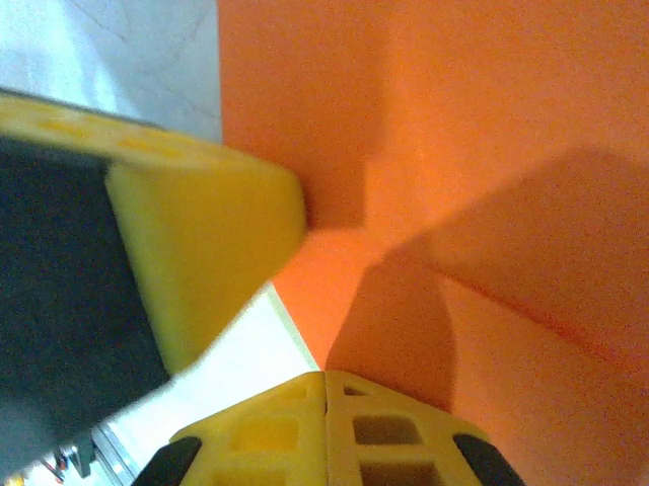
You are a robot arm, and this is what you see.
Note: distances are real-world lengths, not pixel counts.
[request] What's the spatial distance between pixel <644, 380> and pixel <486, 231>?
[reply] 0.028 metres
[request] Tell me which of pixel <431, 437> and pixel <238, 37> is more distant from the lens.
[reply] pixel <238, 37>
[request] How far do you reckon pixel <337, 400> is from pixel <388, 148>?
[reply] 0.047 metres
[request] How far do you reckon pixel <431, 437> is from pixel <620, 376>?
[reply] 0.028 metres
